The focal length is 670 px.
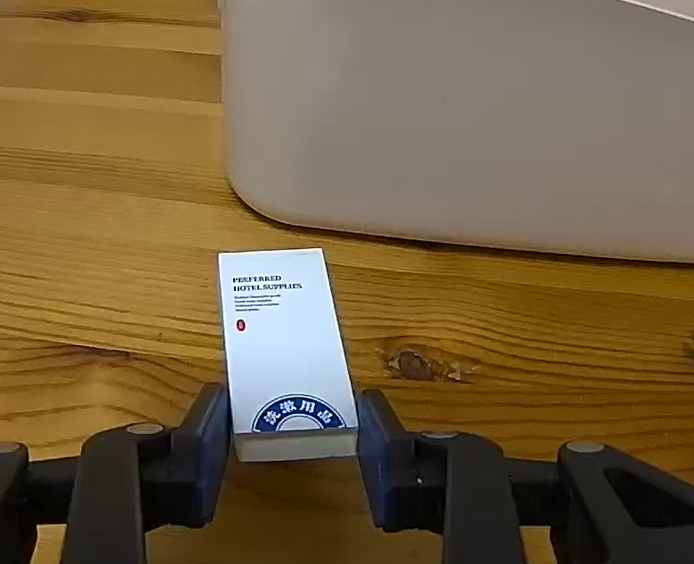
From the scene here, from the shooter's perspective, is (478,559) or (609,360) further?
(609,360)

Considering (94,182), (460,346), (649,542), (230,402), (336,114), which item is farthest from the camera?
(94,182)

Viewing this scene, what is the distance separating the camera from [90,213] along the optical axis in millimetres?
246

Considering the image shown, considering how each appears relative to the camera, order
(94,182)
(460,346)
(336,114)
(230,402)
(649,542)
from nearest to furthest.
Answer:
(649,542) → (230,402) → (336,114) → (460,346) → (94,182)

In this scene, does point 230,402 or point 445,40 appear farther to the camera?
point 445,40

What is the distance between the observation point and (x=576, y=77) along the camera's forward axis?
19.2cm

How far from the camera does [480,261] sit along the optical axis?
26.5cm

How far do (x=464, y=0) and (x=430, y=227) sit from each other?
0.095 metres

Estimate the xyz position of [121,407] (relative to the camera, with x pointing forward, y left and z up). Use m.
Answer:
(0.194, 0.069, -0.039)

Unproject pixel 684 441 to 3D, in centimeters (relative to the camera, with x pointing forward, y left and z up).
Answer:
(22.0, -12.6, -6.0)

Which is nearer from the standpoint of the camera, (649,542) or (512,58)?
(649,542)

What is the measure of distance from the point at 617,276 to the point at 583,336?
0.044m

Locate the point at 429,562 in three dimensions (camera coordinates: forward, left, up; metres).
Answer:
(0.179, -0.025, -0.081)

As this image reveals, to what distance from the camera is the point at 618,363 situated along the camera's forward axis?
24.1 cm

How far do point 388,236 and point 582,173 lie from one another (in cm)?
7.7

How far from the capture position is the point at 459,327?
24.0cm

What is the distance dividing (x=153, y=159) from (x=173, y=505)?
0.668 feet

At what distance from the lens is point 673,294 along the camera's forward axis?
27.3cm

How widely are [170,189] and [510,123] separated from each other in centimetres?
13.8

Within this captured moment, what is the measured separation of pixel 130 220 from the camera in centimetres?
24.8

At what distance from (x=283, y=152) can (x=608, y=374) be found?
0.474 ft

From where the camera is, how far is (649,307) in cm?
26.4

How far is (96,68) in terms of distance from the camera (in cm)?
31.6
